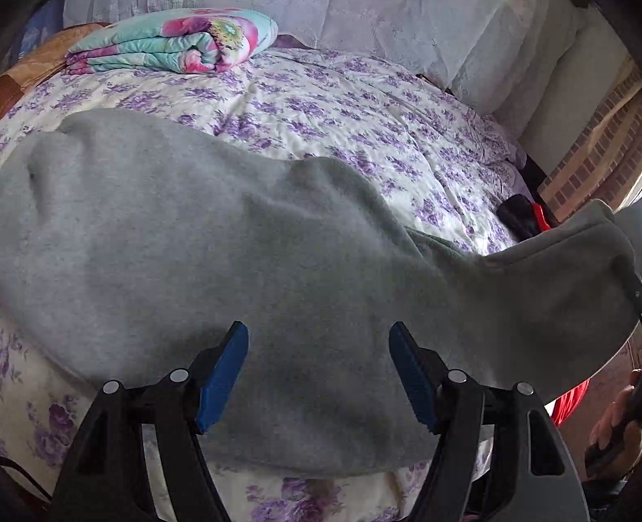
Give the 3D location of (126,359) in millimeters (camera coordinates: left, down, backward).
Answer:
(90, 46, -84)

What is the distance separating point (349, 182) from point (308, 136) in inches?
6.00

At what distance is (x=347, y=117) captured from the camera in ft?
1.322

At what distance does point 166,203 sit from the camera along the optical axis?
0.127m

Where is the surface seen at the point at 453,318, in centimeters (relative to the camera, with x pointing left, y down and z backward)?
(-10.4, 4.5, -17.5)

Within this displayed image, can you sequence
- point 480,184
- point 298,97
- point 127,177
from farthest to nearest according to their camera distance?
point 480,184, point 298,97, point 127,177

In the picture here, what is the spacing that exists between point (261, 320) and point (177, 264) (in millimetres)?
56

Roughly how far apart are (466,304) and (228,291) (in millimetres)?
183

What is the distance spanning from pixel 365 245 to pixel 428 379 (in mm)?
119

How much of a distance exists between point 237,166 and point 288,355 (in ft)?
0.452

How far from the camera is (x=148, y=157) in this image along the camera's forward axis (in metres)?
0.119

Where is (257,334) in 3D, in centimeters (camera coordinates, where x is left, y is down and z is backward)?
(3.3, 3.9, -12.6)

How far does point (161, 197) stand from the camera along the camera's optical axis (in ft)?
0.409

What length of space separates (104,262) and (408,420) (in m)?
0.191

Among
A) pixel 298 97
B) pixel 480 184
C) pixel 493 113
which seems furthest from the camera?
pixel 493 113

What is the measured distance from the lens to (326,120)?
1.190ft

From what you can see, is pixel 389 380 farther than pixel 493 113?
No

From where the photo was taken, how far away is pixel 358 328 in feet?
0.486

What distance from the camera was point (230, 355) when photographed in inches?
3.51

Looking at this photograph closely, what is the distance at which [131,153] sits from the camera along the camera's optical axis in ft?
0.357

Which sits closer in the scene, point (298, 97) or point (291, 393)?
point (291, 393)

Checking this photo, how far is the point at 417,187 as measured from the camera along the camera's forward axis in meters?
0.328

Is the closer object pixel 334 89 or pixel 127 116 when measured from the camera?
pixel 127 116
